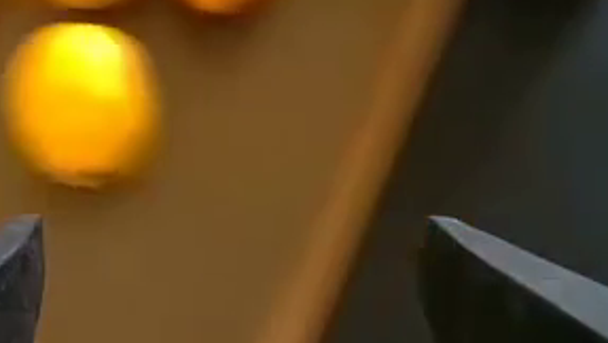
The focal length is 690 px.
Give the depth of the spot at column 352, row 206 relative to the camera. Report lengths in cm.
24.8 cm
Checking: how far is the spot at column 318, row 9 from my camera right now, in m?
0.333 m
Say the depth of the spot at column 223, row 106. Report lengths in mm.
309 mm
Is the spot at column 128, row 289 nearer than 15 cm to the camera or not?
no
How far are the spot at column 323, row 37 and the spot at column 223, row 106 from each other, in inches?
2.4 in
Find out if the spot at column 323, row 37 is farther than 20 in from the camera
no
